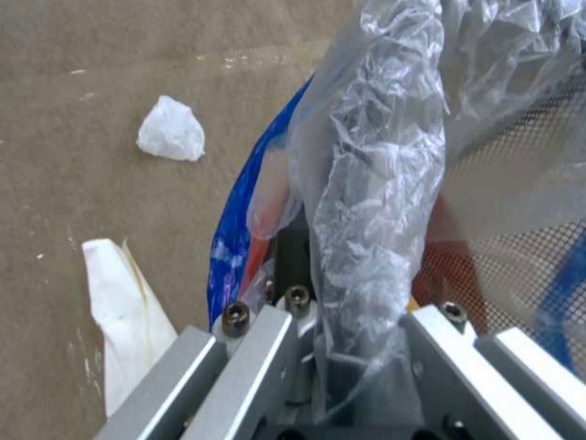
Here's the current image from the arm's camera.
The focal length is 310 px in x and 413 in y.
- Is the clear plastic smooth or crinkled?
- The clear plastic is crinkled and bunched up.
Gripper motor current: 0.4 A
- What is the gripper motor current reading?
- The gripper motor current is 0.4 A.
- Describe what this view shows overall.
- A gripper with grey metal fingers reaches down over a brownish surface, with crinkled clear plastic between its fingers. Blue and reddish material and a dark mesh can be seen behind and around the plastic. Two white pieces of litter lie on the surface to the left.
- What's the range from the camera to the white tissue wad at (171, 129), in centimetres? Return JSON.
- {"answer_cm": 51.8}
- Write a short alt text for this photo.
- Gripper's-eye view of transparent plastic film between metal fingers, above a brown surface with white scraps.
